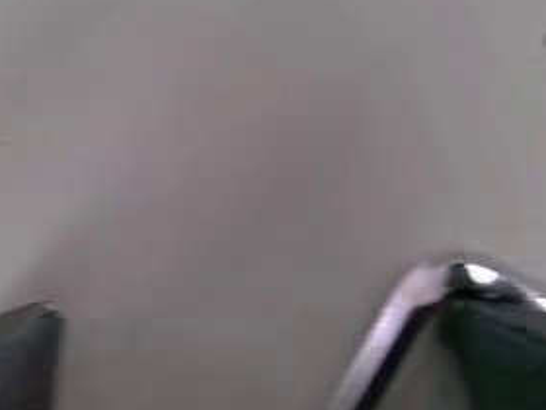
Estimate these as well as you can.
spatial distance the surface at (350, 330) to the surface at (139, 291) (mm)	28
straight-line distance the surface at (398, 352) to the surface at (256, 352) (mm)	18
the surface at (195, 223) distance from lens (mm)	107
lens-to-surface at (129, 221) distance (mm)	107
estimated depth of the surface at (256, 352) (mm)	100
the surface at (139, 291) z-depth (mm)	102
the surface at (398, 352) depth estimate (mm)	98
